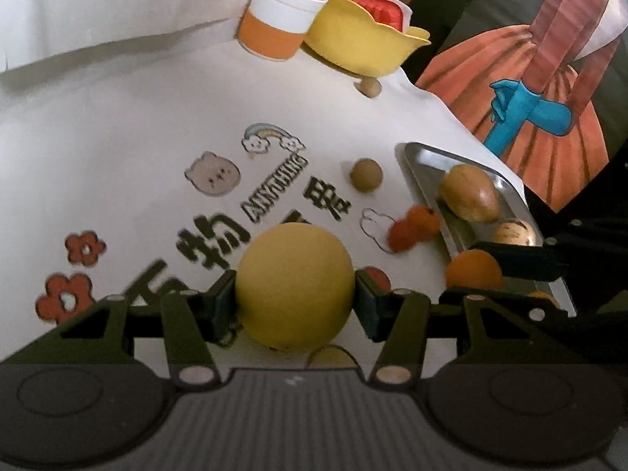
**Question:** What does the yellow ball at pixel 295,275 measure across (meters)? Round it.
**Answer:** 0.05 m.

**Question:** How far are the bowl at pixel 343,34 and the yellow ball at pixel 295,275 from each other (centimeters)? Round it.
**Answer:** 36 cm.

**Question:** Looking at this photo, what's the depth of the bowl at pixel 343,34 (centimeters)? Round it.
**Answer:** 39 cm.

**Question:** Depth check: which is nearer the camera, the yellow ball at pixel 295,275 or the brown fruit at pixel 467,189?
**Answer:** The yellow ball.

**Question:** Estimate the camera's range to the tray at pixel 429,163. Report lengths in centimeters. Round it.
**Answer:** 36 cm.

